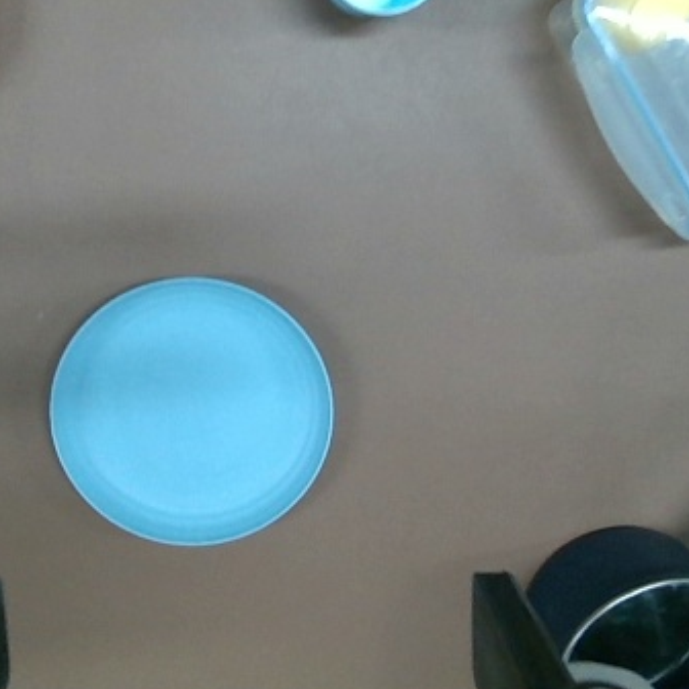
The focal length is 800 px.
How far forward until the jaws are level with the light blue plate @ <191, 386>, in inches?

about 16.3 inches

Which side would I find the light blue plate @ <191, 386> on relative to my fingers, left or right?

left

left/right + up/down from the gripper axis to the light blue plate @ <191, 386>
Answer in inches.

left 2.4 inches, down 2.1 inches

